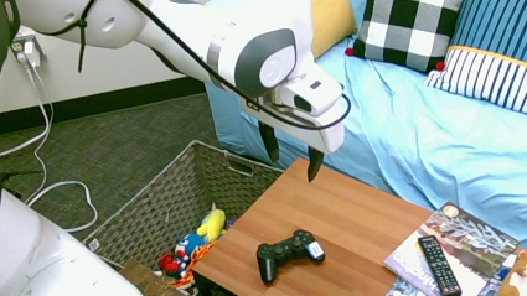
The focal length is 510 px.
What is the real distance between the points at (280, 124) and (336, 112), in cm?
11.3
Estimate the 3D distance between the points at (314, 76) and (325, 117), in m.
0.066
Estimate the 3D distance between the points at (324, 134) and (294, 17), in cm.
18.6
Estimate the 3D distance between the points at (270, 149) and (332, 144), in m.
0.169
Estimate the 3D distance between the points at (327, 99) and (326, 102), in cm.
0.5
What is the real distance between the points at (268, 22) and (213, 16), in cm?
8.7
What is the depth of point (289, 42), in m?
0.669
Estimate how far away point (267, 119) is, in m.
0.866
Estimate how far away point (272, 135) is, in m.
0.904
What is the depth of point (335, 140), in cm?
80.4
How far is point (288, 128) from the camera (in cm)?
84.5
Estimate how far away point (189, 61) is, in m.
0.679
